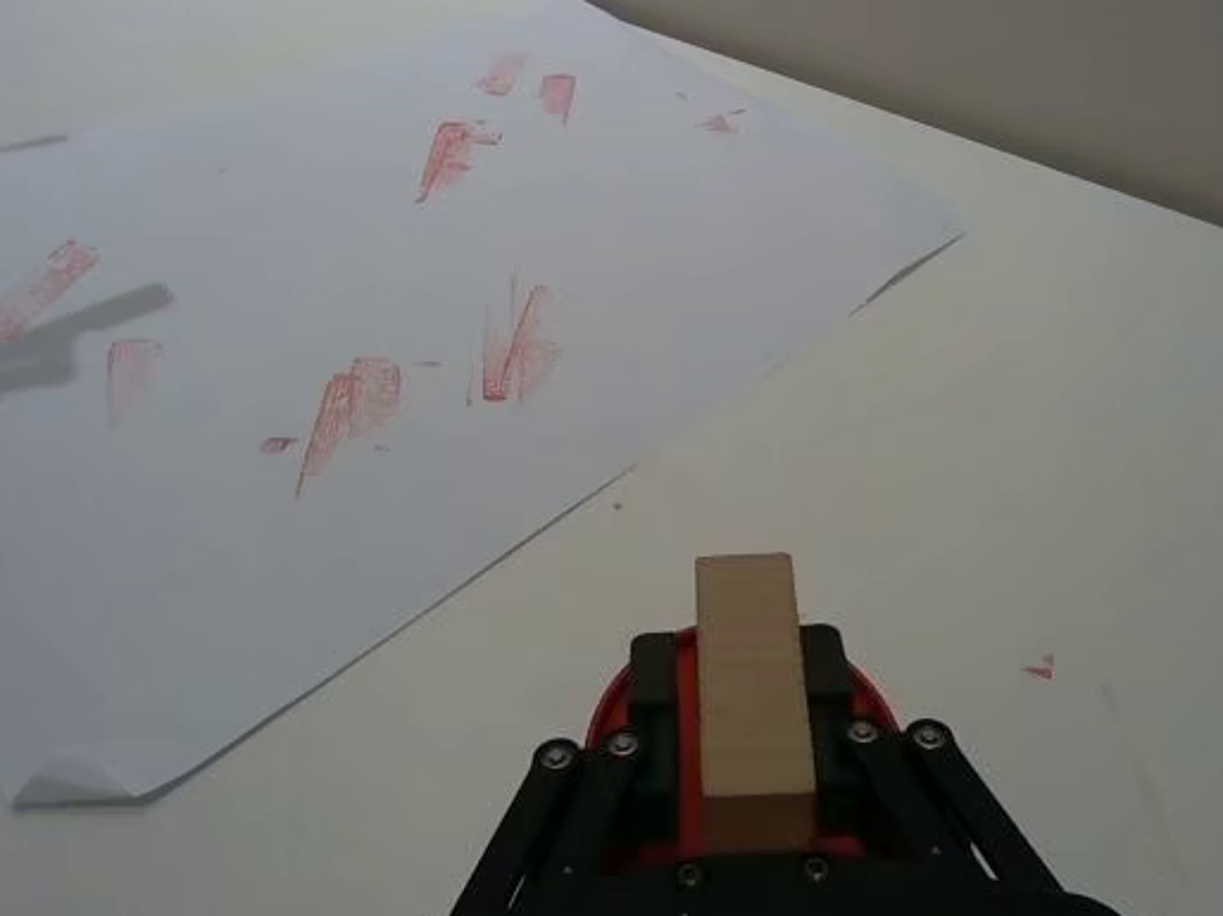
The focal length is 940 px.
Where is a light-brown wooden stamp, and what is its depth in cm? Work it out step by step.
Position in the image: (750, 695)
Edges: (701, 705), (805, 698)
Apparent span = √((805 − 701)² + (705 − 698)²) = 104 px
True span ≈ 1.7 cm
Depth = focal length × true span ÷ apparent span = 940 × 1.7 ÷ 104 = 15.4 cm
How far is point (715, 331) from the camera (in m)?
0.29
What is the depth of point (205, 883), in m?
0.17
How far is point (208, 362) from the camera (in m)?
0.25
